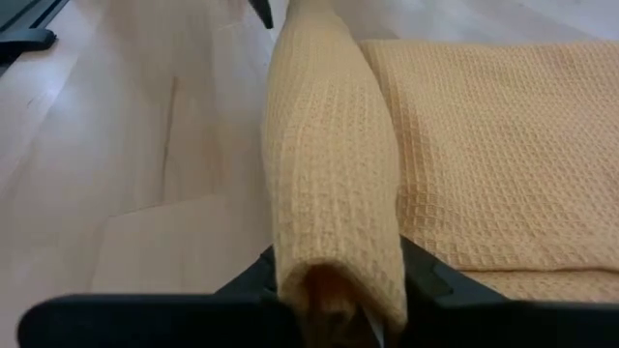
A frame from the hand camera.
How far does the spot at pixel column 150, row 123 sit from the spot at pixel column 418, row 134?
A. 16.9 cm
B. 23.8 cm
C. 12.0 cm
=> C
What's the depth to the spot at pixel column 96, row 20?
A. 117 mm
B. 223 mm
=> B
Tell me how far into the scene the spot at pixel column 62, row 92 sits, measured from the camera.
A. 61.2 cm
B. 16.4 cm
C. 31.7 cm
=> B
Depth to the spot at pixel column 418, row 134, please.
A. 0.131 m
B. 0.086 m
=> A
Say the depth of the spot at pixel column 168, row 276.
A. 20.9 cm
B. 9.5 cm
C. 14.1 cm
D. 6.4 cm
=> B
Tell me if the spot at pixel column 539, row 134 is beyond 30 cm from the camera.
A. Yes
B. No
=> B
